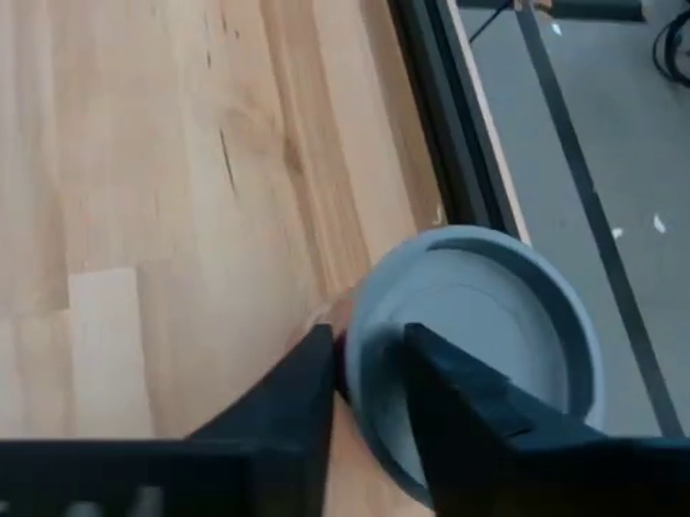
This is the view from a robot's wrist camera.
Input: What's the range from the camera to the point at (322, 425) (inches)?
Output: 3.1
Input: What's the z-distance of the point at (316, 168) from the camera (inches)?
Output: 8.0
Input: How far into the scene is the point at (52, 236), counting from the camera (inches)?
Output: 6.5
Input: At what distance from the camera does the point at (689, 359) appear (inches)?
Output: 52.5
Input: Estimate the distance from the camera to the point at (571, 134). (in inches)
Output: 56.5
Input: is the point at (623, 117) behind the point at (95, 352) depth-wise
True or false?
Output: true
